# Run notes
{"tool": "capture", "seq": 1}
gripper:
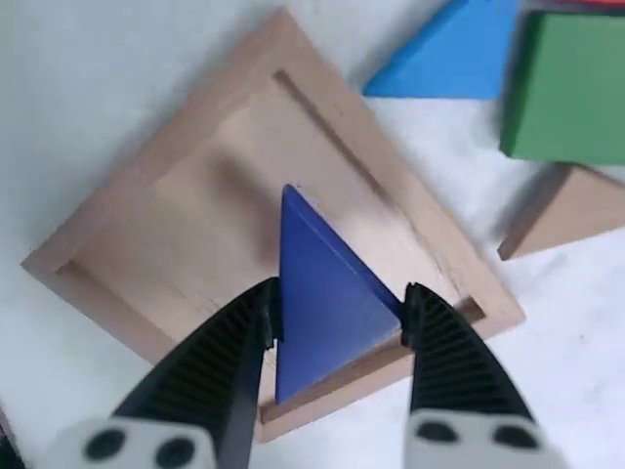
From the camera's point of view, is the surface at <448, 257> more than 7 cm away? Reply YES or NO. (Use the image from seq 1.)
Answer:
YES
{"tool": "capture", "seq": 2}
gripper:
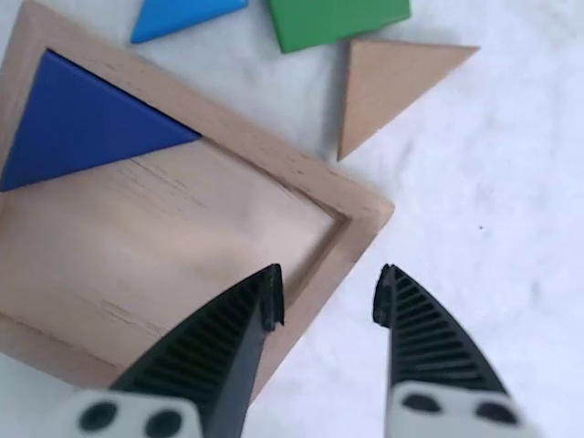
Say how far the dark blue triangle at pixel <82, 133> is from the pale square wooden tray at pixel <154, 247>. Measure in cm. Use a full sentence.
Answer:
The segment joining the dark blue triangle at pixel <82, 133> and the pale square wooden tray at pixel <154, 247> has a length of 4.5 cm.
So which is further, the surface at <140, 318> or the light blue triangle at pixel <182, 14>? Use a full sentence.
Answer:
Measured from the camera, the farther of the surface at <140, 318> and the light blue triangle at pixel <182, 14> is the surface at <140, 318>.
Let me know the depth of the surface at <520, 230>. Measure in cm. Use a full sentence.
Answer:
The surface at <520, 230> has a depth from the camera of 14.1 cm.
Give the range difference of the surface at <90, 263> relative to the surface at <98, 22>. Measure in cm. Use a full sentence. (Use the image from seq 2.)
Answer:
Behind the surface at <98, 22>, at a greater camera distance, sits the surface at <90, 263>, by 2.9 cm.
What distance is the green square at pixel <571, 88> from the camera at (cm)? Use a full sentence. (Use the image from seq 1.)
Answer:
The photo places the green square at pixel <571, 88> at a depth of 11.4 cm.
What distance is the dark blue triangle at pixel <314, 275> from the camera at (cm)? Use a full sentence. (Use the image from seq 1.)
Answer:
The dark blue triangle at pixel <314, 275> is at a depth of 11.7 cm.
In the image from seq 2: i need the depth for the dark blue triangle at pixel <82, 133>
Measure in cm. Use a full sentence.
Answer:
The dark blue triangle at pixel <82, 133> lies at roughly 13.1 cm from the camera.
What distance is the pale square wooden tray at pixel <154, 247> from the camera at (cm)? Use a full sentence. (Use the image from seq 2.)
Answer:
The pale square wooden tray at pixel <154, 247> sits 14.9 cm from the camera.
